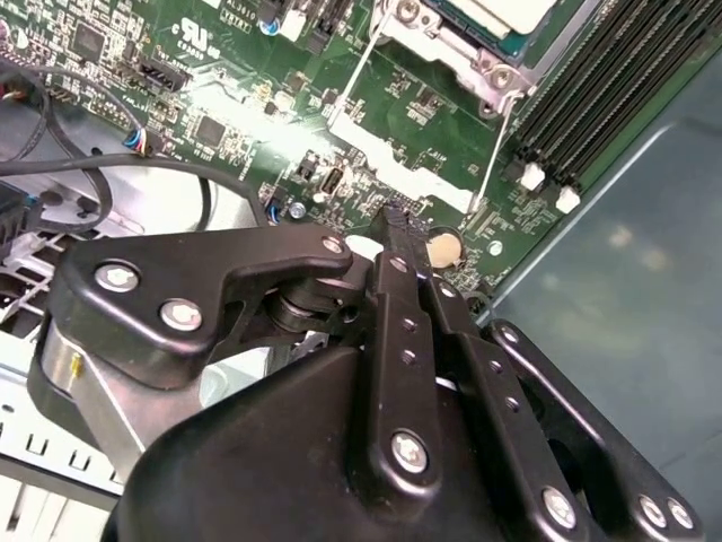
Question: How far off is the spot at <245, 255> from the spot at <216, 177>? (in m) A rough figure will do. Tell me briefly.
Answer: Estimated: 0.13 metres.

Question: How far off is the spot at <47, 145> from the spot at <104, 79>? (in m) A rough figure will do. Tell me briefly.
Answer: Estimated: 0.04 metres.

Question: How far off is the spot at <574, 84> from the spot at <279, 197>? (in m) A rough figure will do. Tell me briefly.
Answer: Estimated: 0.14 metres.

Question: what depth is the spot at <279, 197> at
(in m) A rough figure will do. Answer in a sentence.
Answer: I'd estimate 0.22 metres.

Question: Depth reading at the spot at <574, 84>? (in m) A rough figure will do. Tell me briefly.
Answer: Looks like 0.18 metres.

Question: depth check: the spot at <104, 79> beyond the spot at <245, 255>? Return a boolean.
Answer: true

